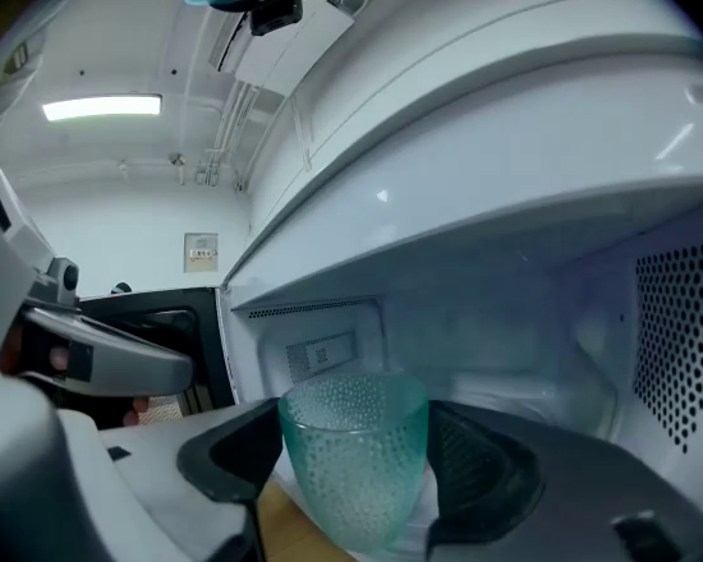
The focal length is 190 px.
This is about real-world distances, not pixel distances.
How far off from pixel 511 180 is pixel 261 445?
0.360 feet

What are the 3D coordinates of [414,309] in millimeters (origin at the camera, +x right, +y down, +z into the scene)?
(109, 49, 319)

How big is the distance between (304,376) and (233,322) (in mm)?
132

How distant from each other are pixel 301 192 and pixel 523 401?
0.311 m

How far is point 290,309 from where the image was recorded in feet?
0.809

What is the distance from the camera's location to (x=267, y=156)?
1.960 meters

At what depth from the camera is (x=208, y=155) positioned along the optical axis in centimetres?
177.3

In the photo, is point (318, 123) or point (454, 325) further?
point (318, 123)

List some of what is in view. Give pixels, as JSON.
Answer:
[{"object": "teal dimpled cup", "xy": [353, 466]}]

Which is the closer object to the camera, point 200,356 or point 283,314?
point 200,356

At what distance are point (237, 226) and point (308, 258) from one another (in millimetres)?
2878

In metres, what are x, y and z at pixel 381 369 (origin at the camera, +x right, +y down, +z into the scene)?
(0.057, 0.168, 0.339)

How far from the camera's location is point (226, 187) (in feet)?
7.604

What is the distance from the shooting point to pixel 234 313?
0.589 feet

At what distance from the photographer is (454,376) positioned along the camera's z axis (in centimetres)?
26.4

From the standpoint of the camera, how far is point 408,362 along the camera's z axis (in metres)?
0.324

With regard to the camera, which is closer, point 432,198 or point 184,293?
point 432,198

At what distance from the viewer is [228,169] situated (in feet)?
6.901
